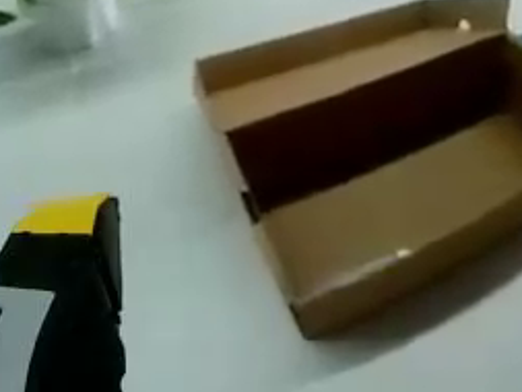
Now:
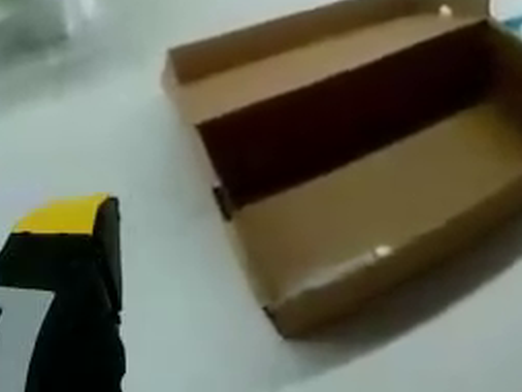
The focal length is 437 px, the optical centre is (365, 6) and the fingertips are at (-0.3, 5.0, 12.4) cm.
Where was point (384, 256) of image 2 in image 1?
[405, 259]
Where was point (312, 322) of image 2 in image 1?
[335, 322]
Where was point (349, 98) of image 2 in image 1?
[372, 108]
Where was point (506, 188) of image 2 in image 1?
out of view
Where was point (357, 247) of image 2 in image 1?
[379, 250]
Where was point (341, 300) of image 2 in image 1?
[363, 300]
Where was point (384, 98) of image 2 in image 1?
[406, 108]
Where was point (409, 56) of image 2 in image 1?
[430, 69]
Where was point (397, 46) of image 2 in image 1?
[418, 59]
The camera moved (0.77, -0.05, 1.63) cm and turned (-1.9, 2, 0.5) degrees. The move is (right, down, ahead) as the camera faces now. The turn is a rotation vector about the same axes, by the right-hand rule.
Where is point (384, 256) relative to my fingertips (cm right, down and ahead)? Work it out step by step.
Same point in image 1: (405, 259)
Lens distortion: too large to triangulate
Depth by eye: about 21.8 cm
Right of the camera: about 1.1 cm
Down from the camera: about 14.2 cm
Offset = (right, down, depth) - fingertips = (1.1, 14.2, 21.8) - (-0.3, 5.0, 12.4) = (1.4, 9.2, 9.4) cm
Would closing now pinch that exact spot? no
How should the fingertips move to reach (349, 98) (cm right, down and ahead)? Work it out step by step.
Same point in image 1: (372, 108)
Lens distortion: small
Without the rotation = (372, 108) rotated by (1.9, -2, -0.5) degrees = (358, 93)
Parallax in x = 358 - 349 = 9 px, too small to triangulate
Depth by eye: about 36.6 cm
Right of the camera = (x - centre x) * depth / focal length = (349 - 365) * 36.6 / 437 = -1.3 cm
Down from the camera = (y - centre y) * depth / focal length = (98 - 6) * 36.6 / 437 = 7.7 cm
Offset = (right, down, depth) - fingertips = (-1.3, 7.7, 36.6) - (-0.3, 5.0, 12.4) = (-1.0, 2.7, 24.2) cm
Would closing now pinch that exact spot? no
